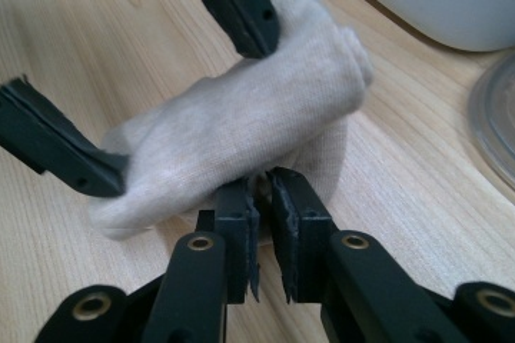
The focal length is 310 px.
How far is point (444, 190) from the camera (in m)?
0.112
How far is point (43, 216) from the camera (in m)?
0.129
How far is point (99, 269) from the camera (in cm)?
11.6
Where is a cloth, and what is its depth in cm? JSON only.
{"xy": [255, 117], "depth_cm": 7.7}
